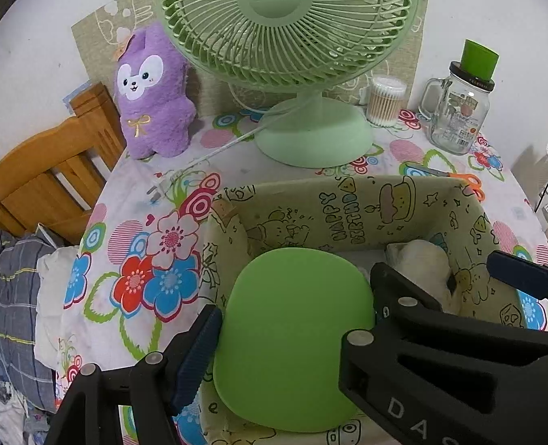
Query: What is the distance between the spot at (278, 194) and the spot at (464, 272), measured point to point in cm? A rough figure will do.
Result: roughly 16 cm
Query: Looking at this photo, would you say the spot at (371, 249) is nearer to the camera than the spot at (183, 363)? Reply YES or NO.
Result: NO
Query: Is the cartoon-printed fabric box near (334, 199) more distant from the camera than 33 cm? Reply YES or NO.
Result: NO
